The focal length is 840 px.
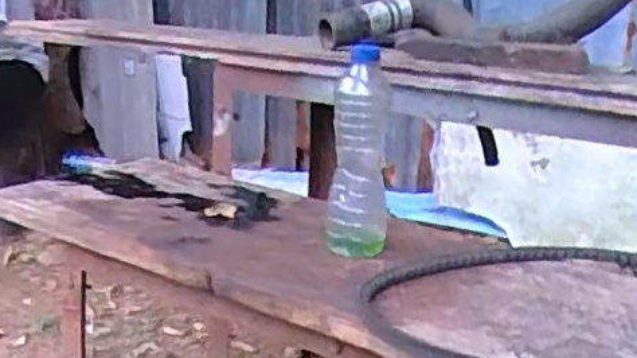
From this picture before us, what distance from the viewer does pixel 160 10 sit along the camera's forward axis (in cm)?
274.7

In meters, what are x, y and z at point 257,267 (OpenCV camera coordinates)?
(-0.067, 0.096, 0.914)

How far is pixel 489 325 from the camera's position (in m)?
0.769

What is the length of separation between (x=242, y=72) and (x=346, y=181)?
0.362 meters

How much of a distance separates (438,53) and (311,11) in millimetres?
1665

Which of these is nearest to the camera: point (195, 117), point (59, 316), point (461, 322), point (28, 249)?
point (461, 322)

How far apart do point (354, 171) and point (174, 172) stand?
33.7 cm

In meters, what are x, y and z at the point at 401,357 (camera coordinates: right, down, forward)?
(0.072, 0.155, 0.732)

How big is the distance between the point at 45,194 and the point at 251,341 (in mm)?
771

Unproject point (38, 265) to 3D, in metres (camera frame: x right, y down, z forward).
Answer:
(-0.670, 0.207, 1.975)

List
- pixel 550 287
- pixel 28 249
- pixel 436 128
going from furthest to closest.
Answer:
1. pixel 436 128
2. pixel 28 249
3. pixel 550 287

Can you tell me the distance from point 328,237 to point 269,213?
0.187 m

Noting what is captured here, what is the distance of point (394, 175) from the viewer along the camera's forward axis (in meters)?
2.693

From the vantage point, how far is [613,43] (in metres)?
1.991

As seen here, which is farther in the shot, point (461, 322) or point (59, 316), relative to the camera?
point (59, 316)

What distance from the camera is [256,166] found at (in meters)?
2.962

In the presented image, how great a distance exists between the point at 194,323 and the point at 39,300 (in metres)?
0.351

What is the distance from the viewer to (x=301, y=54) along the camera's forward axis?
109.4 centimetres

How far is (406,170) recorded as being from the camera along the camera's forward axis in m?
2.646

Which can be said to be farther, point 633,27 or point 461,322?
point 633,27

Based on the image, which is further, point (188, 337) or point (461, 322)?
point (188, 337)

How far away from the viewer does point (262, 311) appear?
838 mm

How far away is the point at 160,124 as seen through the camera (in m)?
2.876
